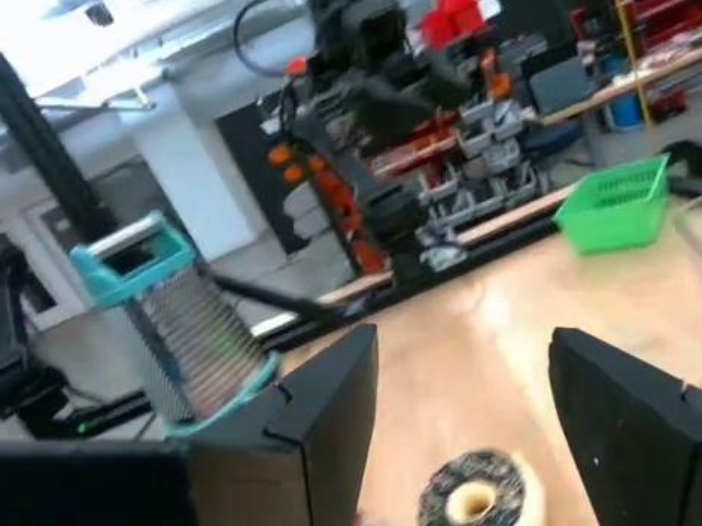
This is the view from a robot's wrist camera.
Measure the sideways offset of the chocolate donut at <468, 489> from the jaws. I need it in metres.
right: 0.023 meters
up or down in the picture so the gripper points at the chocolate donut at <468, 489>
down
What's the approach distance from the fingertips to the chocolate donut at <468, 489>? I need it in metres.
0.138 meters
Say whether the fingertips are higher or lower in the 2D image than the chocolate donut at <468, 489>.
higher
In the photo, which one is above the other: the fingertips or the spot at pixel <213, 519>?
the fingertips
